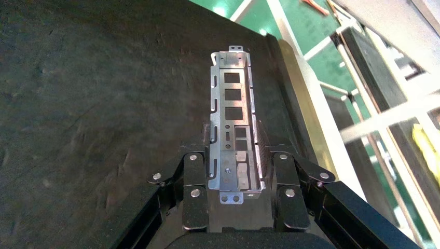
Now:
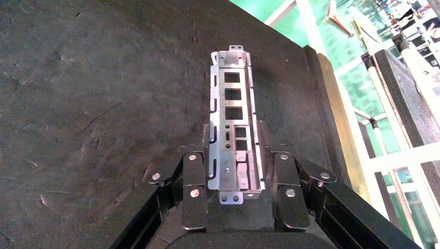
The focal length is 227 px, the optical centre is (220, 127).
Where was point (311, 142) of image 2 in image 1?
[275, 120]
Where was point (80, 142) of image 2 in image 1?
[69, 137]
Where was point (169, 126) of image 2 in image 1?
[143, 118]
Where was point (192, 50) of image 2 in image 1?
[157, 51]
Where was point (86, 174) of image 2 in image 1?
[77, 161]
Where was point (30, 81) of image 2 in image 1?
[20, 93]
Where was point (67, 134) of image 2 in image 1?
[57, 132]
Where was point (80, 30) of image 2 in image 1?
[55, 46]
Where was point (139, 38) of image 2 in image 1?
[108, 46]
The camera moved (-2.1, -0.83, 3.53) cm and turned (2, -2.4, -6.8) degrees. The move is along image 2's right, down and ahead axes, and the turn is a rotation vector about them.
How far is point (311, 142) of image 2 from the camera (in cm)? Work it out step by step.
In image 1: (275, 120)
Lens distortion: small
With the camera's turn undone = (275, 120) rotated by (-2, 2.4, 6.8) degrees = (285, 135)
Shift in x = 285 - 311 = -26 px
Pixels from centre = 285 - 220 = 65 px
Depth = (focal length × move right - pixels from centre × move ahead) / shift = (227 × (-2.1) - 65 × 3.53) / (-26) = (-476.7 - 229.45) / (-26) = -706.15 / (-26) = 27.2 cm
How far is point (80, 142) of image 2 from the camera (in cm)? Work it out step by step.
In image 1: (69, 137)
Lens distortion: small
With the camera's turn undone = (69, 137) rotated by (-2, 2.4, 6.8) degrees = (82, 128)
Shift in y = 128 - 142 = -14 px
Pixels from centre = 128 - 127 = 1 px
Depth = (focal length × move down - pixels from centre × move ahead) / shift = (227 × (-0.83) - 1 × 3.53) / (-14) = (-188.41 - 3.53) / (-14) = -191.94 / (-14) = 13.7 cm
